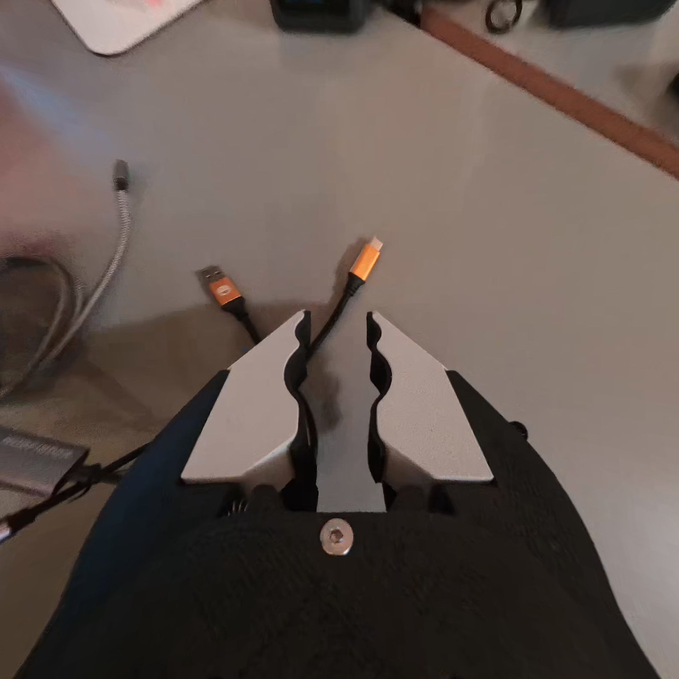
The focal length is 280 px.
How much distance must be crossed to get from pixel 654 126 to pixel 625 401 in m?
0.18

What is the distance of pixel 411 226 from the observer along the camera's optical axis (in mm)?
183

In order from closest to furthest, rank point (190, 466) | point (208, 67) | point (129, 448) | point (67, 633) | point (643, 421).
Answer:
point (67, 633)
point (190, 466)
point (643, 421)
point (129, 448)
point (208, 67)

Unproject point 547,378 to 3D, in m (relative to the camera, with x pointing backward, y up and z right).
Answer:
(-0.154, -0.021, 0.113)

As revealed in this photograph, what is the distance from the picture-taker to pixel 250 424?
0.08 meters

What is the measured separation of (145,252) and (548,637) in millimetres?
253

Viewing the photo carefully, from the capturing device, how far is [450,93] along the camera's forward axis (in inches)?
7.97

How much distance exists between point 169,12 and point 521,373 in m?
0.40

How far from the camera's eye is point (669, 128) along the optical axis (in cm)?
17.8

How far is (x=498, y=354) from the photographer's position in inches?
6.29

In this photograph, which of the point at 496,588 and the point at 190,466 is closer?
the point at 496,588

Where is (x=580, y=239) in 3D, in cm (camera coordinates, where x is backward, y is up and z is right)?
(-16.9, 5.9, 14.3)

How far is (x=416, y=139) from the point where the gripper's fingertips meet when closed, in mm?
142

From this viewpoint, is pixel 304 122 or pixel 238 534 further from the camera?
pixel 304 122

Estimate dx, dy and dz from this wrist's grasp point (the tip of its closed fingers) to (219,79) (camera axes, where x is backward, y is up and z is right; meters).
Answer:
(-0.077, 0.197, -0.097)

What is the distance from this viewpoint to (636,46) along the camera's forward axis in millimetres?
194

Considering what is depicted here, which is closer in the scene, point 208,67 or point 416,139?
point 416,139

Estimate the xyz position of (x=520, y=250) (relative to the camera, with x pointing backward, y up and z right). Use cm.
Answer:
(-17.2, 5.4, 10.9)

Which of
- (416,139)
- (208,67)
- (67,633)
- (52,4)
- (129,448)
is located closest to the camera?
(67,633)

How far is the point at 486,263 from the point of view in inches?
6.78

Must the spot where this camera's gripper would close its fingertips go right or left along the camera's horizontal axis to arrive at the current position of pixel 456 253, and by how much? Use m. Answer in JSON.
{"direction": "right", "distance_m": 0.072}

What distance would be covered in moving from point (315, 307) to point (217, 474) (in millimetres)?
125

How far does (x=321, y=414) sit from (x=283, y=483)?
8.8 centimetres

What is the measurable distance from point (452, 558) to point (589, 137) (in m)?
0.26

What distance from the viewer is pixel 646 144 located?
0.18m

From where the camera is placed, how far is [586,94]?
0.19 metres

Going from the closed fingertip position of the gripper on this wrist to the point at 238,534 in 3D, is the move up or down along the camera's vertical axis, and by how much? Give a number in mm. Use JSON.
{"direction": "down", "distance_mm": 48}
